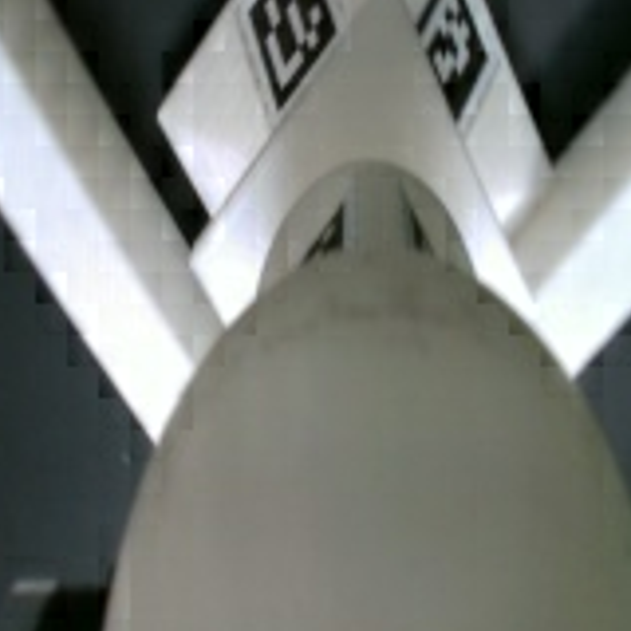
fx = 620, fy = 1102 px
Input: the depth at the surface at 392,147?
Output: 13.8 centimeters
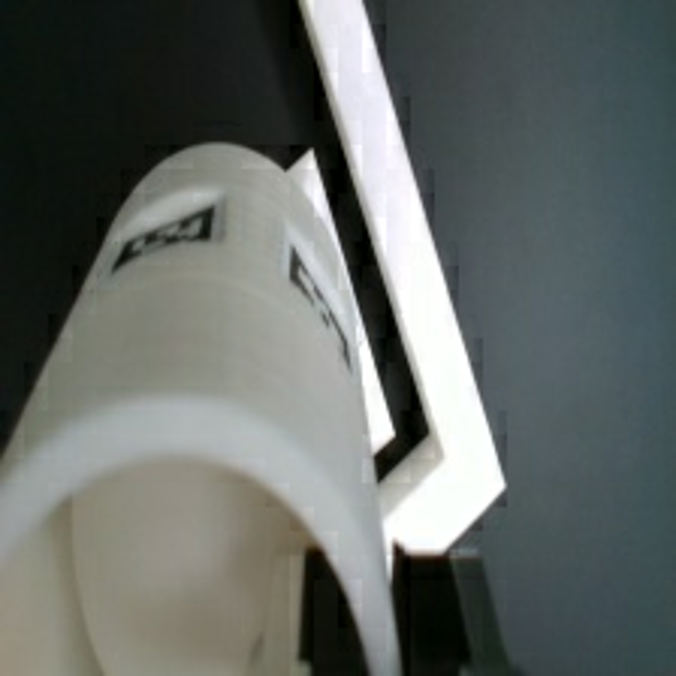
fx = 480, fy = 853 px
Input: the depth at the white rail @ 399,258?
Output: 19.7 centimeters
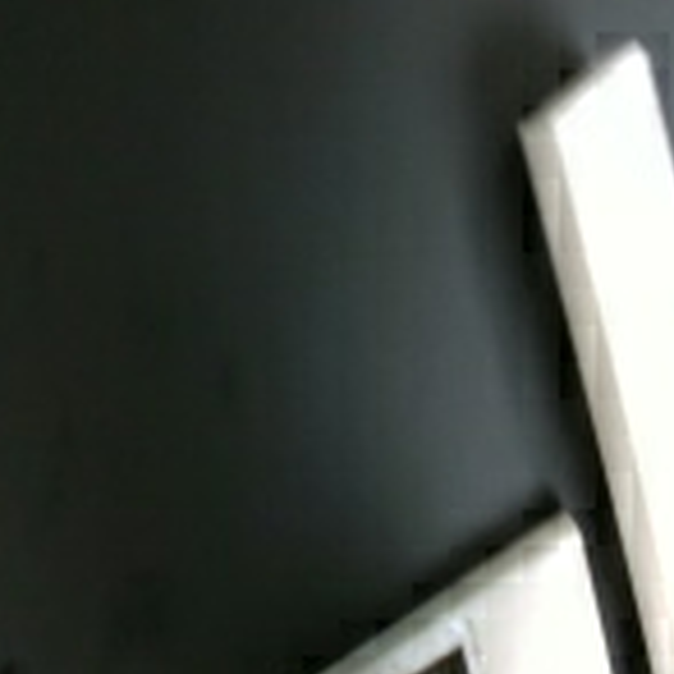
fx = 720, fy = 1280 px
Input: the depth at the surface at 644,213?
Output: 15.9 centimeters
